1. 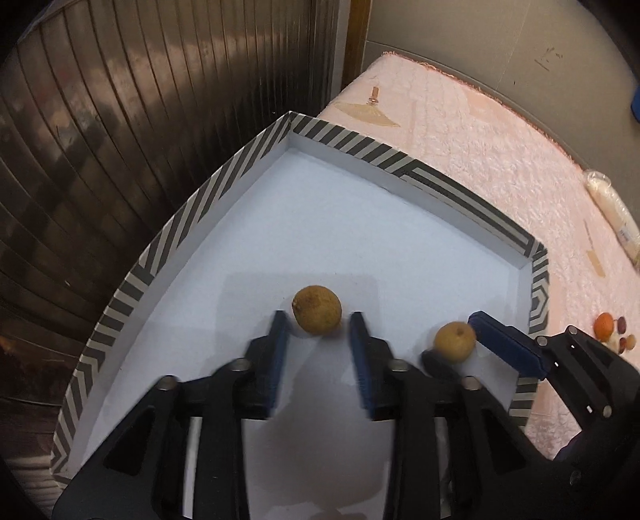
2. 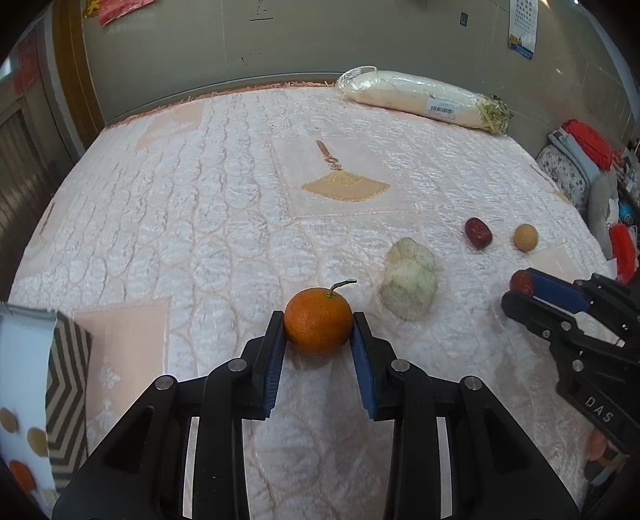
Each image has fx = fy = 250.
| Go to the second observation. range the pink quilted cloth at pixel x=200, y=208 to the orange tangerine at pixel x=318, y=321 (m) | 0.143 |
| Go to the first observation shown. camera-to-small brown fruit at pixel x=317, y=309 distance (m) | 0.109 |
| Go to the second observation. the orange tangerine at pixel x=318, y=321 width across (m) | 0.031 |
